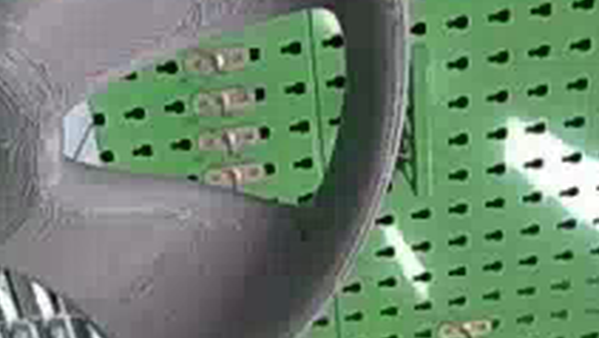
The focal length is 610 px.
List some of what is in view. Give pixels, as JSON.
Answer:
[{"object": "hub", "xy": [35, 106]}]

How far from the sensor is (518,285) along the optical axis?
921 mm

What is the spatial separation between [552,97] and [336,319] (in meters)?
0.409

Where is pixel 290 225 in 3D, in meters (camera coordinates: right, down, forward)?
(-0.003, 0.018, 0.193)

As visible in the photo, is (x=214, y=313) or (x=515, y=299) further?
(x=515, y=299)

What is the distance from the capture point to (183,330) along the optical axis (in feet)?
0.645

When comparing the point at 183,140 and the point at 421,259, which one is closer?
the point at 183,140

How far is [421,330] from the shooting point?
36.54 inches

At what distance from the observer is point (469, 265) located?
89.4 cm

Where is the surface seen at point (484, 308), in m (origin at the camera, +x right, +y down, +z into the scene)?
(0.259, 0.200, 0.927)

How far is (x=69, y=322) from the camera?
0.655 metres

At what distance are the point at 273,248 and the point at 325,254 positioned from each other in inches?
0.66

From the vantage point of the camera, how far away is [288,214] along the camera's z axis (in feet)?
0.633

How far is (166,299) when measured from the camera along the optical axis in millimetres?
194

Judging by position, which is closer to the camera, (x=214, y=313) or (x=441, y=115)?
(x=214, y=313)

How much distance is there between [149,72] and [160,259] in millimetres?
563

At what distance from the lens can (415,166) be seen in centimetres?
74.9

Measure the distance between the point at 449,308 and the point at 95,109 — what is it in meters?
0.570
